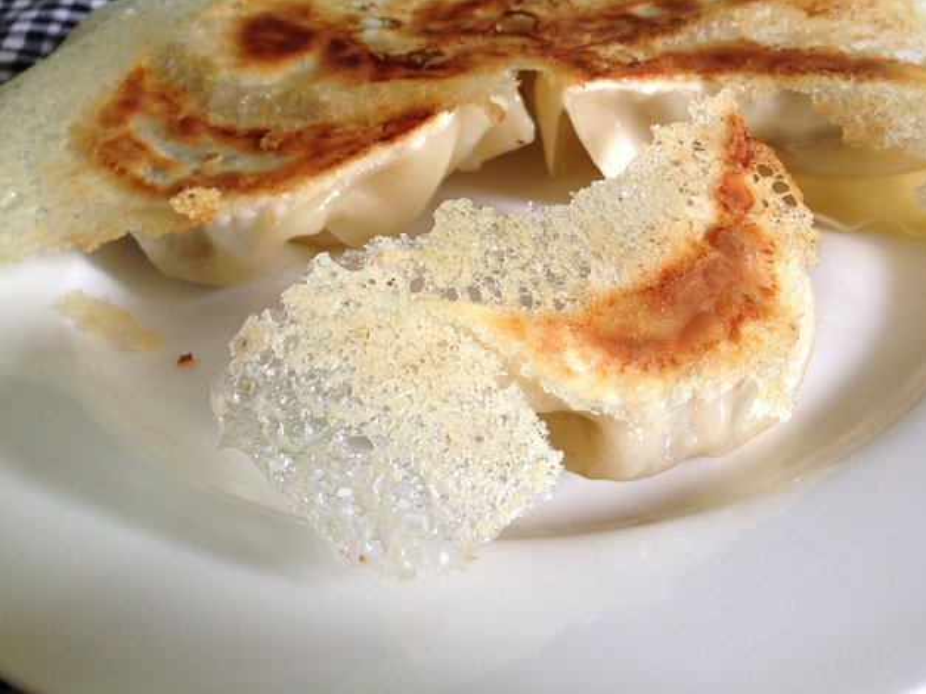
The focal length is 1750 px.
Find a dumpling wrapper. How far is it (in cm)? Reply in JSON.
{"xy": [532, 350], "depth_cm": 37.3}
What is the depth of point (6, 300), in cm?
41.5
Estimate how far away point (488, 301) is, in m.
0.377
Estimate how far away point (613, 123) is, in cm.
44.7
